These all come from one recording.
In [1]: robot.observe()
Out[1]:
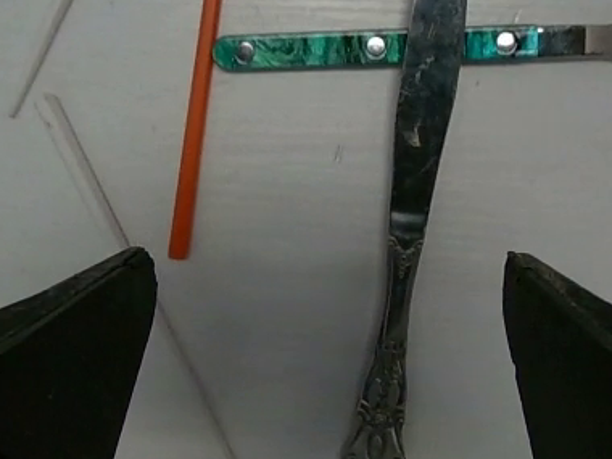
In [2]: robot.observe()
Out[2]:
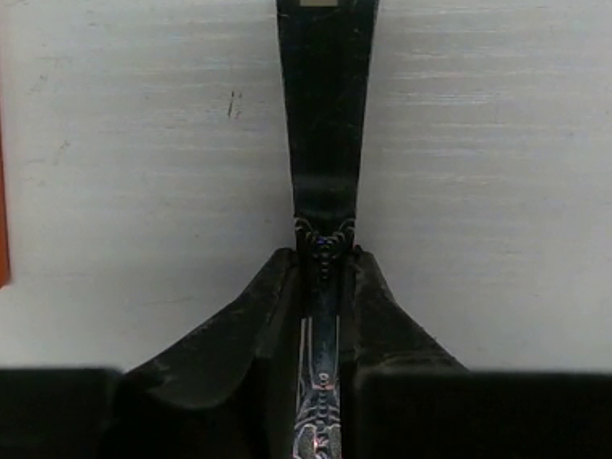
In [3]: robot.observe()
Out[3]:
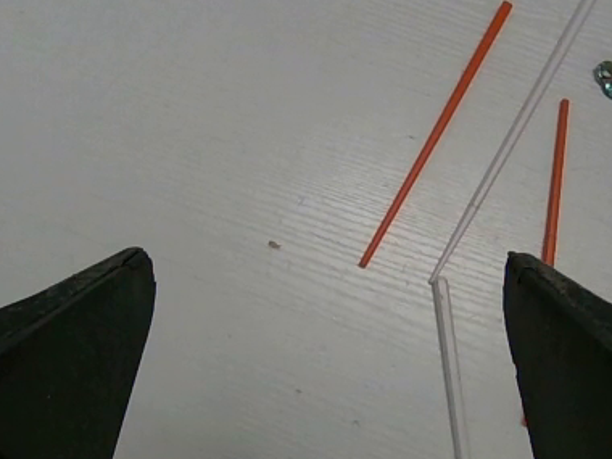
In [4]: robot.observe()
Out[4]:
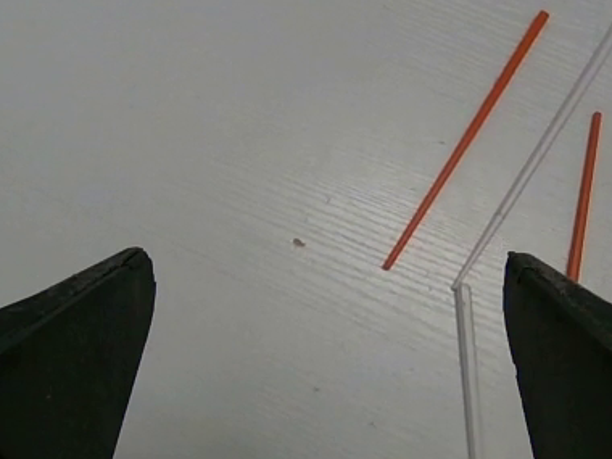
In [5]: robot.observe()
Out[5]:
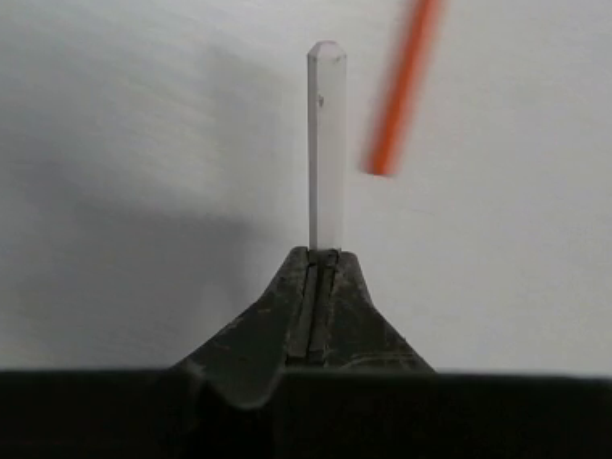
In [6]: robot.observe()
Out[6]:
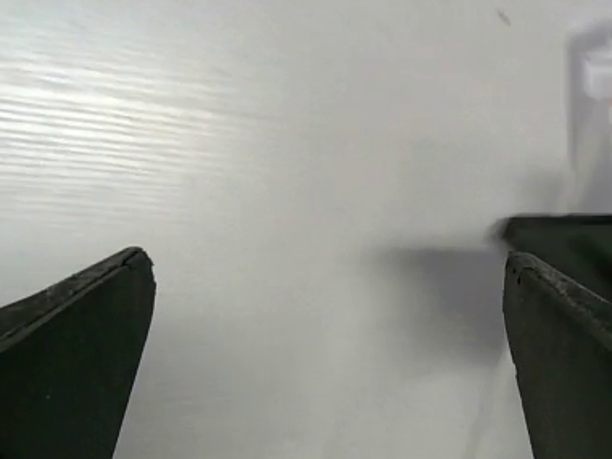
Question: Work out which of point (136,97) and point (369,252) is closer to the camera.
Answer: Point (136,97).

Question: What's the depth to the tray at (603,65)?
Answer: 464 mm.

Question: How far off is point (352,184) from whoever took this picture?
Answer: 382 mm.

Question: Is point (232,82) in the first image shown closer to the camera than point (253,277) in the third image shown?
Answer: Yes.

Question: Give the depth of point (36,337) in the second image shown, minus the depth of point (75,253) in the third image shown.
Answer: -199 mm.

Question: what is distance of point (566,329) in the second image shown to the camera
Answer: 159 mm.

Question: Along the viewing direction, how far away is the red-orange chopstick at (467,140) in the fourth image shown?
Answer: 362 mm.

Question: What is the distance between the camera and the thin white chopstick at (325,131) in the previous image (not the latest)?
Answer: 193 mm.

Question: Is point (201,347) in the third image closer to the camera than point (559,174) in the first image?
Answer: No.

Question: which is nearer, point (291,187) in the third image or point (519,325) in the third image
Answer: Point (519,325) in the third image.

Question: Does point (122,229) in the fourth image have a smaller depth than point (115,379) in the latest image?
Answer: No.

